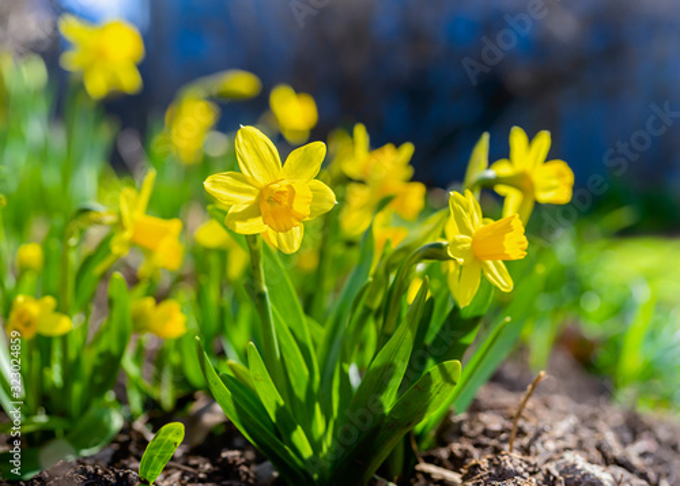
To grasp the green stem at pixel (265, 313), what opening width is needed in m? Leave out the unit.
0.006

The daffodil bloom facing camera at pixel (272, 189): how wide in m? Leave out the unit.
0.050

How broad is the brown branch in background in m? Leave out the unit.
0.003

